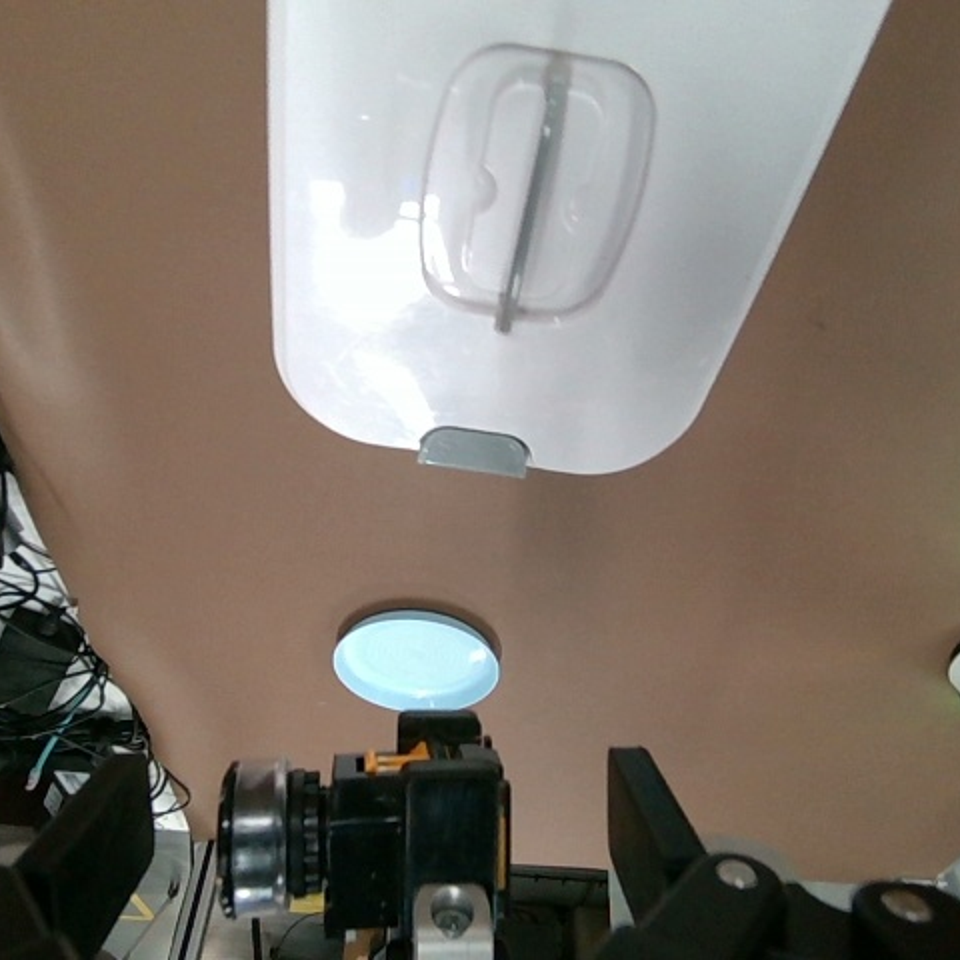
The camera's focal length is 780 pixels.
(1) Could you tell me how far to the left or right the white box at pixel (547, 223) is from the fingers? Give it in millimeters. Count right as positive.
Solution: 67
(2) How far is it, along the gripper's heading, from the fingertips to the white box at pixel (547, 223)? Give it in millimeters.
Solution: 214
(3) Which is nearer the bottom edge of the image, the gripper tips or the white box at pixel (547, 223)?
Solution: the gripper tips
